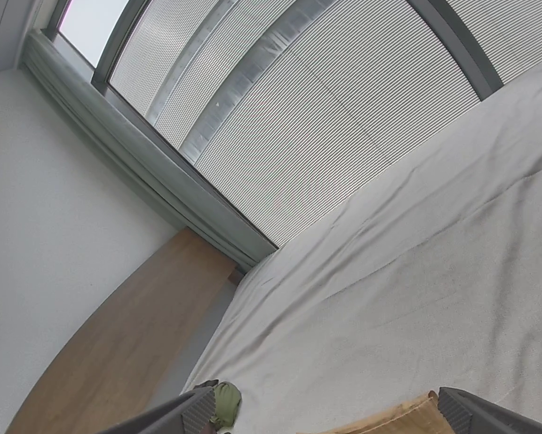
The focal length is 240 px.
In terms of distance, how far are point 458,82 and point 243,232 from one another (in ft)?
4.334

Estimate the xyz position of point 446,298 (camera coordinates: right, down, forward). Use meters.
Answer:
(0.232, 0.101, 0.257)

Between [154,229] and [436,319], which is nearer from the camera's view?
[436,319]

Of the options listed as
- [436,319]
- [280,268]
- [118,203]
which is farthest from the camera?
[118,203]

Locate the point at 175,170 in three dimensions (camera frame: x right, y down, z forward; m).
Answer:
(-0.522, -0.263, 1.348)

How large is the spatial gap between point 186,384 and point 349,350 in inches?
31.47

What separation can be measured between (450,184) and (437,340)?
399mm

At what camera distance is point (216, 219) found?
1.390 metres

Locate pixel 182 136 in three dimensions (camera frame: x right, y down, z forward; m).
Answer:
(-0.515, -0.471, 1.418)

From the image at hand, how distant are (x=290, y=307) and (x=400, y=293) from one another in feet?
1.163

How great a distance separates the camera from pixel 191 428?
0.214 ft

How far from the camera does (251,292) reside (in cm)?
107.7

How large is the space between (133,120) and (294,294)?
140.8 centimetres

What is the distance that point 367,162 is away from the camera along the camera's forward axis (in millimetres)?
1117

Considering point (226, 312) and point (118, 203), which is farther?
point (118, 203)

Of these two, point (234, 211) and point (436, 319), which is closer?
point (436, 319)

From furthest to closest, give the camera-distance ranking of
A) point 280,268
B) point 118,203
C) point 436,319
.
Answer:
1. point 118,203
2. point 280,268
3. point 436,319

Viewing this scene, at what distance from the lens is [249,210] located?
4.746ft

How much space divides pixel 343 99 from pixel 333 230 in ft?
2.076

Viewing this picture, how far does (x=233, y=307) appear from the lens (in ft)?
3.738

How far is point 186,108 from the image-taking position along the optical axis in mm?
1346

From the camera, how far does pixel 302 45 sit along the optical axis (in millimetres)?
1031

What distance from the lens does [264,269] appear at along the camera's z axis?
1.235m
